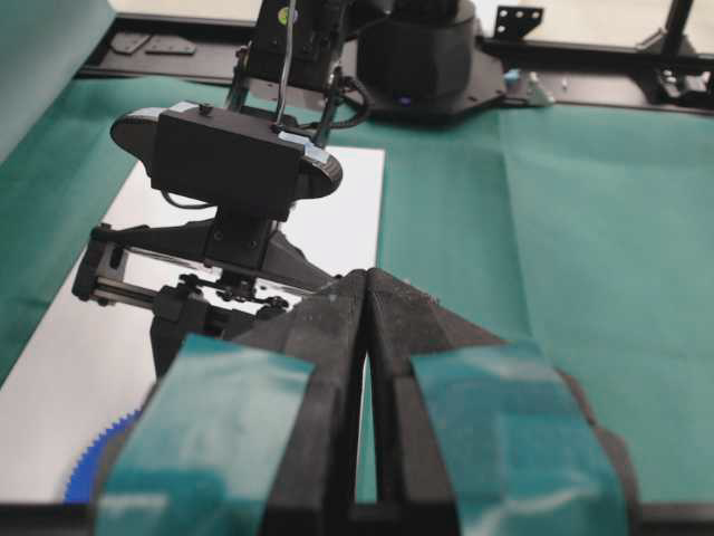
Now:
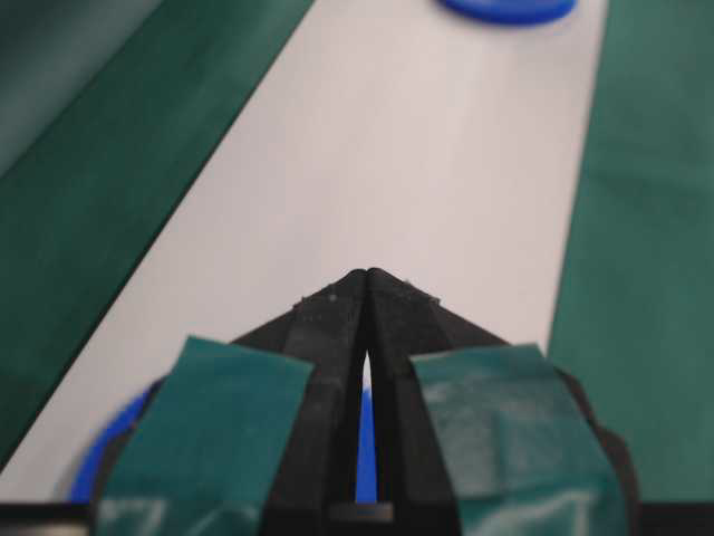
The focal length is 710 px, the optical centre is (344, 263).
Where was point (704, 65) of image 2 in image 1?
[472, 216]
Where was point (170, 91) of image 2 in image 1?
out of view
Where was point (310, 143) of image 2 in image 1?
[117, 336]
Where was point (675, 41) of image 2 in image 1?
[445, 199]
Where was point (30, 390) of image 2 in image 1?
out of view
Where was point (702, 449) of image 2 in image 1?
out of view
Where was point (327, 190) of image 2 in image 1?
[136, 382]
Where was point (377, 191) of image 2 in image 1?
hidden
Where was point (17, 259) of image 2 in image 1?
out of view
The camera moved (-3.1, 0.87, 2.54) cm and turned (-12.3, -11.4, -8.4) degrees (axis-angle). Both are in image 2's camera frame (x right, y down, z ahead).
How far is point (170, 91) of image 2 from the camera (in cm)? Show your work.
In image 1: out of view, so can't triangulate
Estimated depth ≈ 51.2 cm
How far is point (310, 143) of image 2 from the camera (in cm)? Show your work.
In image 1: (117, 336)
Lens distortion: small
Without the rotation = (117, 336) rotated by (12.3, 11.4, 8.4) degrees = (268, 161)
Shift in x = 268 - 310 = -42 px
Pixels from centre = 268 - 344 = -76 px
Depth = (focal length · move right - pixels from centre · move ahead) / shift = (710 · (-3.1) - (-76) · 2.54) / (-42) = (-2201 - (-193.04)) / (-42) = -2007.96 / (-42) = 47.8 cm
